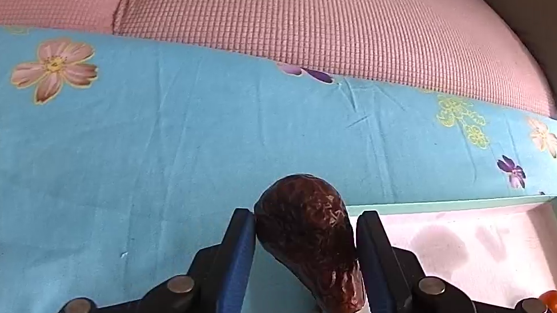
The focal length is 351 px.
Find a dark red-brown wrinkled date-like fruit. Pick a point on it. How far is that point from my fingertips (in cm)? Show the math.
Where the fingertips would meet: at (301, 218), depth ≈ 13.1 cm
Dark red-brown wrinkled date-like fruit: at (313, 241), depth ≈ 11.4 cm
Ahead = object depth - fingertip depth = 11.4 - 13.1 = -1.7 cm
Right of the fingertips ≈ 0.4 cm
Down from the fingertips ≈ 0.4 cm
Total distance = sqrt(ahead^2 + right^2 + down^2) = sqrt((-1.7)^2 + 0.4^2 + 0.4^2) = 1.8 cm
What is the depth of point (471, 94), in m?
0.46
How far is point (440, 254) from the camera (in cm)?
25.9
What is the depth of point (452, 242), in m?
0.27
